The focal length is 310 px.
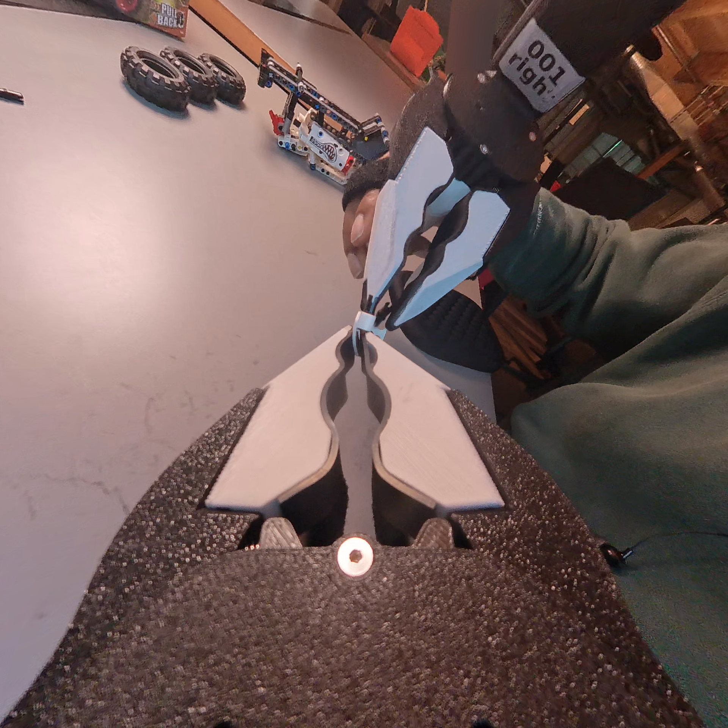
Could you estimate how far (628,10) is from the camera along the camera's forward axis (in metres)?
0.12

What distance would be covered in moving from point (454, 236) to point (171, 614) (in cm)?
17.1

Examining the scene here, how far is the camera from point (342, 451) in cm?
21.3

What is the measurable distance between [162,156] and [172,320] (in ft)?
0.60

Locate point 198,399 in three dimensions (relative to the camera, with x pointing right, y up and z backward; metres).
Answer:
(-0.096, -0.021, -0.178)

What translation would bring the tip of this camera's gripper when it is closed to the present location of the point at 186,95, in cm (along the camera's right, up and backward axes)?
(-17.9, 25.7, -15.6)

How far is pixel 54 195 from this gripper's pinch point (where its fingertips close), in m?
0.22

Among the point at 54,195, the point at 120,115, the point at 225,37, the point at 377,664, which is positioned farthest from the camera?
the point at 225,37

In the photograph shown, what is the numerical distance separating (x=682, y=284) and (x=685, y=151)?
24.125 ft

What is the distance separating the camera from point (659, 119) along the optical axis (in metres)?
4.67

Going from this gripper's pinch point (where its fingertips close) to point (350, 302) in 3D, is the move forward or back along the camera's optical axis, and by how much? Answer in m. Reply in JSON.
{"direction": "forward", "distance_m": 0.160}

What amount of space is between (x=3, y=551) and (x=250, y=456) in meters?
0.12

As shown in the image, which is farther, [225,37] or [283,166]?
[225,37]

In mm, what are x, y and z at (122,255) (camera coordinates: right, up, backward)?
(-157, 71, -199)

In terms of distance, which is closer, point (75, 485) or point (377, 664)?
point (377, 664)

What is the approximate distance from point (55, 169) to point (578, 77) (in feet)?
1.04

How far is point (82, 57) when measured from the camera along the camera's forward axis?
27.9 centimetres

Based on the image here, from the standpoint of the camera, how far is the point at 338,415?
22.9cm

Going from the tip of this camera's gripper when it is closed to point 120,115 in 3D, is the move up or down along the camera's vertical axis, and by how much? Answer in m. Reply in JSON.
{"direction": "up", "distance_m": 0.203}

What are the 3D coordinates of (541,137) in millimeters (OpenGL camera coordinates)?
(108, 138, -186)

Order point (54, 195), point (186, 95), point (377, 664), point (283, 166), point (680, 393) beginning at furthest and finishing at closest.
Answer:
point (283, 166) > point (186, 95) > point (680, 393) > point (54, 195) > point (377, 664)

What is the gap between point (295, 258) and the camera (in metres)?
0.30

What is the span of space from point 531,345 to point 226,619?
9.521 ft

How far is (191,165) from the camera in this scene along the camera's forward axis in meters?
0.28

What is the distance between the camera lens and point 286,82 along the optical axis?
35.2 cm

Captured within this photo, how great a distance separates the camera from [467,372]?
37.0cm

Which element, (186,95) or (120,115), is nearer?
(120,115)
